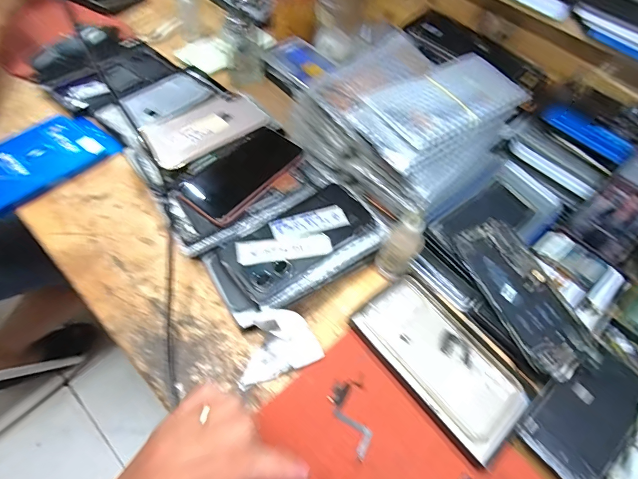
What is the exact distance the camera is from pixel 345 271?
0.425 metres

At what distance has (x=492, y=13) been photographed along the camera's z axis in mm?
490

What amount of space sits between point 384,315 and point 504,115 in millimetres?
247

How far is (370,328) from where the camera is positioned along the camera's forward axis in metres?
0.396

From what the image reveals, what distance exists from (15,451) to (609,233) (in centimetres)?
120.9

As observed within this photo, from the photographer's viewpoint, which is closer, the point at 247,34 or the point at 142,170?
the point at 142,170

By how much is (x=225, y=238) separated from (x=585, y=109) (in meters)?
0.417

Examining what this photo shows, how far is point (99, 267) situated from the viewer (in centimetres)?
41.0

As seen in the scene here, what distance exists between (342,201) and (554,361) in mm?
267

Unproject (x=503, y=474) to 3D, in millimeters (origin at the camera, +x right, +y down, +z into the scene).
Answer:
(162, 206, 336)

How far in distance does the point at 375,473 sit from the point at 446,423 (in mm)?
81

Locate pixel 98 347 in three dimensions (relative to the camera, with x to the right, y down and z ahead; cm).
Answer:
(-58.0, 28.4, 100.8)

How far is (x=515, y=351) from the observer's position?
37.8 centimetres

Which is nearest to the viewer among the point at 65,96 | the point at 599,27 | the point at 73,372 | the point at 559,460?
the point at 559,460

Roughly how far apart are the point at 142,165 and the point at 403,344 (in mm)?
362

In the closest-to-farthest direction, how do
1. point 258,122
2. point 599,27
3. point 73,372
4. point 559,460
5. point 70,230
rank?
point 559,460 → point 599,27 → point 70,230 → point 258,122 → point 73,372

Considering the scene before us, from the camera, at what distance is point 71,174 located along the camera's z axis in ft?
1.558

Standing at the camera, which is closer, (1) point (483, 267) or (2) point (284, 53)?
(1) point (483, 267)

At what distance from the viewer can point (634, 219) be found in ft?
1.347

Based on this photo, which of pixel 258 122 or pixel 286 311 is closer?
pixel 286 311

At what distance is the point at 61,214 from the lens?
1.464 feet

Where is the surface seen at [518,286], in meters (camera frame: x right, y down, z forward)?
(0.206, 0.049, 0.398)

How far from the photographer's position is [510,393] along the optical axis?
14.64 inches
